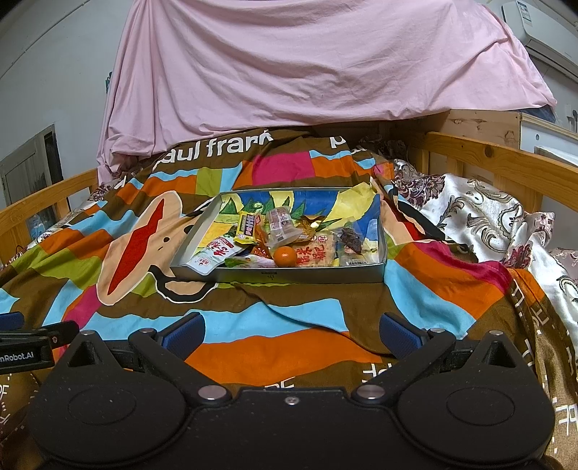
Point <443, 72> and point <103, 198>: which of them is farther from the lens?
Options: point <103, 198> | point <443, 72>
point <103, 198>

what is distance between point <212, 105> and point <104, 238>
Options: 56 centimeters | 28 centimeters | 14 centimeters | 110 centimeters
56 centimeters

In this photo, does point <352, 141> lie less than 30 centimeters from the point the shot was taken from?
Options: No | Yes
No

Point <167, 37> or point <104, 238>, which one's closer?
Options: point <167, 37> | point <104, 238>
point <104, 238>

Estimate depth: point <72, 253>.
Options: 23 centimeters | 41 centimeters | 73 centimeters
41 centimeters

